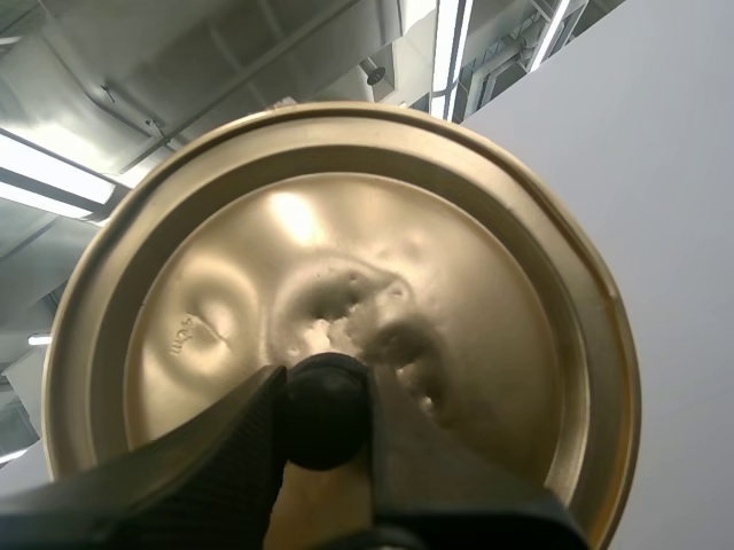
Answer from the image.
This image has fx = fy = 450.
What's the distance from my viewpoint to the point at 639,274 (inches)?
Its depth is about 13.9 inches.
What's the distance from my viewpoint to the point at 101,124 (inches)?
Its depth is about 63.7 inches.
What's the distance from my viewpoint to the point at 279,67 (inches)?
Its depth is about 69.6 inches.
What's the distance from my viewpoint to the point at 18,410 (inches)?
Its depth is about 113.0 inches.
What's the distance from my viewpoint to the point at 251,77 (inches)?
Its depth is about 68.8 inches.
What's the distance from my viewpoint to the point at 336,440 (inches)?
Its depth is about 4.5 inches.
